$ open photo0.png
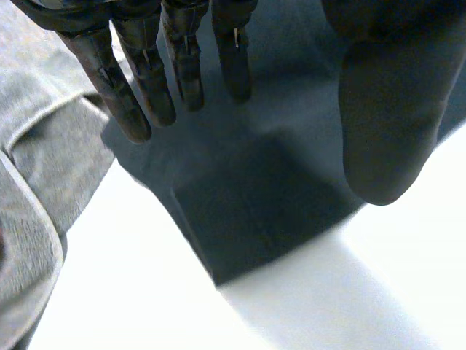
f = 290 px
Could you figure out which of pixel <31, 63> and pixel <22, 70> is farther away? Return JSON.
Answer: {"result": "pixel <31, 63>"}
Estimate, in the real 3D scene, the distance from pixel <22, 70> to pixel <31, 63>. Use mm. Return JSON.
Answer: {"result_mm": 273}
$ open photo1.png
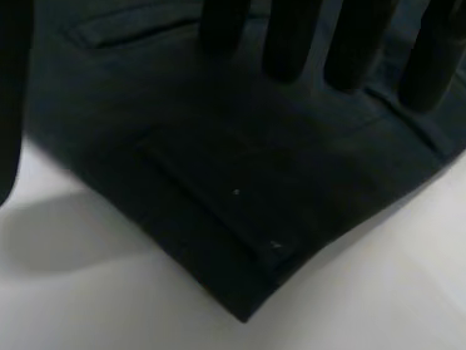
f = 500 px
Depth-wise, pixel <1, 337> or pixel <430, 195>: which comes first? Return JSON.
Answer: {"result": "pixel <1, 337>"}
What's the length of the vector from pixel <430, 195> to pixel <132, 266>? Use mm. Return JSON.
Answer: {"result_mm": 141}
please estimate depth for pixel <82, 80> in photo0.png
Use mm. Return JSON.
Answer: {"result_mm": 380}
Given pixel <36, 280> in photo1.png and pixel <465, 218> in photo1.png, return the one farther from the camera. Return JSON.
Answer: {"result": "pixel <465, 218> in photo1.png"}
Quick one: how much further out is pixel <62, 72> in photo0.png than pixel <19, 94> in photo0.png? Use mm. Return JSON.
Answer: {"result_mm": 55}
